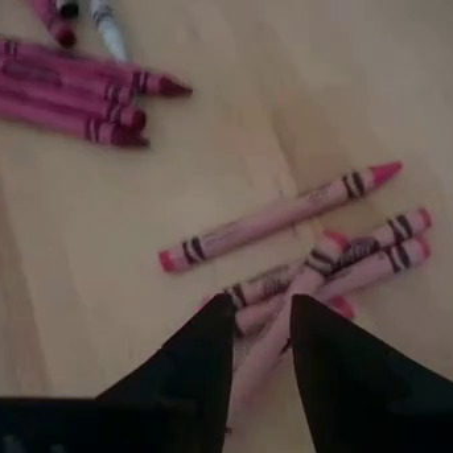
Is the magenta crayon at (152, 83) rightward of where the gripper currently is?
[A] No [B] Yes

[A]

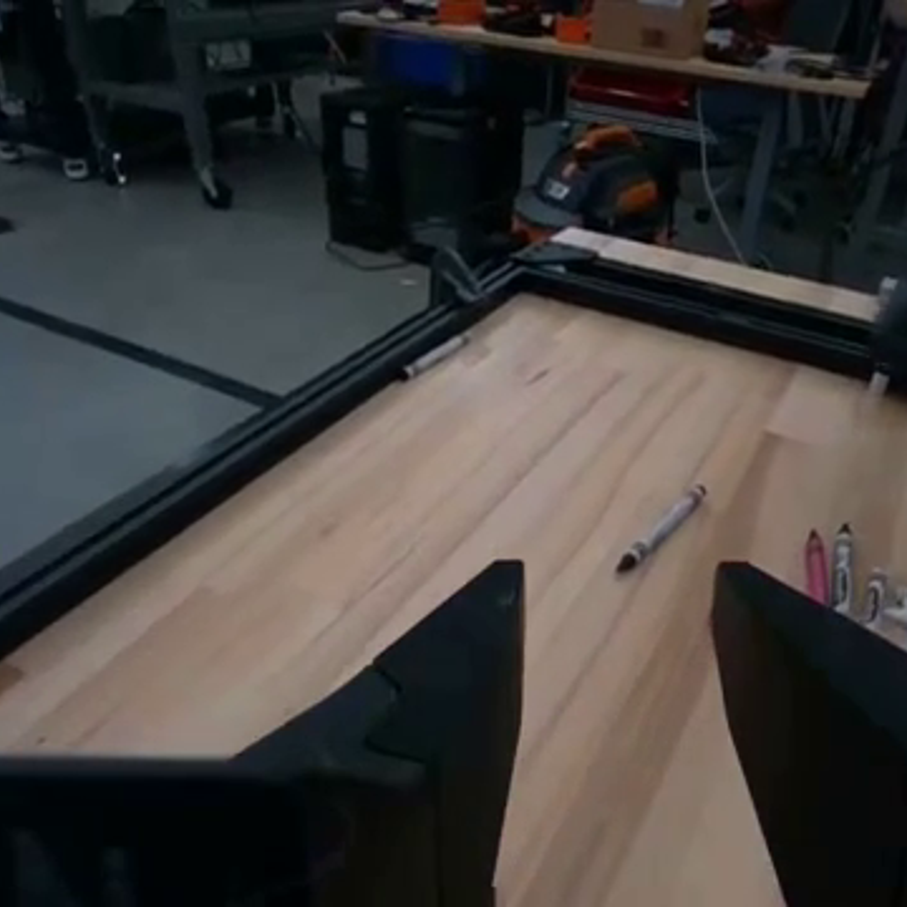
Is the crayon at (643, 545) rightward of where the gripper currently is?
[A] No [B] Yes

[B]

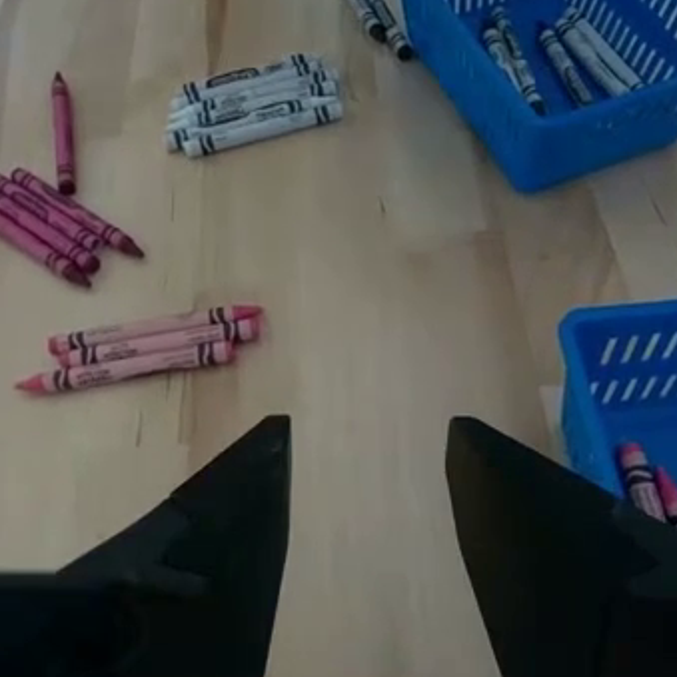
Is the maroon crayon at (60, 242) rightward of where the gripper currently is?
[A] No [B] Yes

[A]

